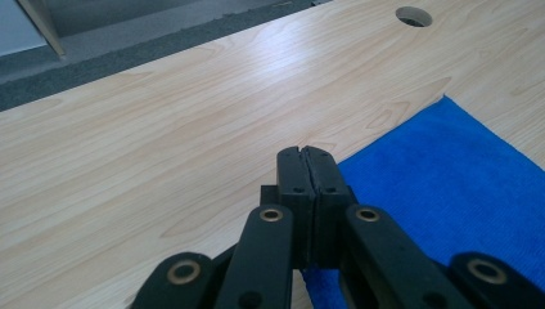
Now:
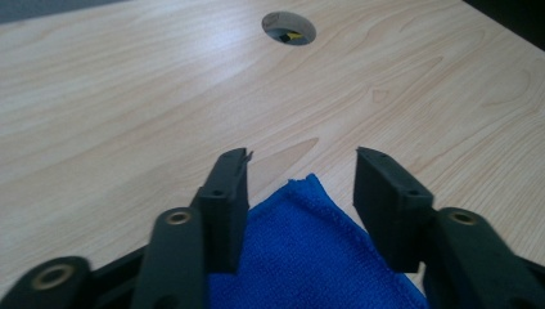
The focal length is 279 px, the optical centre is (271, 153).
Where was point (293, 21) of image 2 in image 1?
[412, 12]
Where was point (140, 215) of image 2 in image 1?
[371, 108]
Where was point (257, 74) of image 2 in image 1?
[404, 44]
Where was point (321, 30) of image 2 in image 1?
[435, 16]
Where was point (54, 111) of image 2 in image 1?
[308, 64]
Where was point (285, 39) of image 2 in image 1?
[412, 23]
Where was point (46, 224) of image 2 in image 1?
[331, 110]
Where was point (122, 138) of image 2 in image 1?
[347, 76]
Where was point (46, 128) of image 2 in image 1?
[309, 71]
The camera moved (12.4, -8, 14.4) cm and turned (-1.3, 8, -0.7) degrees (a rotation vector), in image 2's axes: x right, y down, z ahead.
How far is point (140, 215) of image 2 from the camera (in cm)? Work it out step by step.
In image 1: (371, 108)
Lens distortion: small
With the camera's turn undone = (371, 108) rotated by (1.3, -8, 0.7) degrees = (330, 104)
Shift in x = 330 − 140 = 190 px
Pixels from centre = 330 − 271 = 59 px
Depth = (focal length × move right − pixels from centre × move ahead) / shift = (279 × 12.4 − 59 × 14.4) / 190 = (3459.6 − 849.6) / 190 = 2610 / 190 = 13.7 cm
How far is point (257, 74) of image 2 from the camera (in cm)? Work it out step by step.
In image 1: (404, 44)
Lens distortion: small
With the camera's turn undone = (404, 44) rotated by (1.3, -8, 0.7) degrees = (361, 44)
Shift in x = 361 − 257 = 104 px
Pixels from centre = 361 − 271 = 90 px
Depth = (focal length × move right − pixels from centre × move ahead) / shift = (279 × 12.4 − 90 × 14.4) / 104 = (3459.6 − 1296) / 104 = 2163.6 / 104 = 20.8 cm
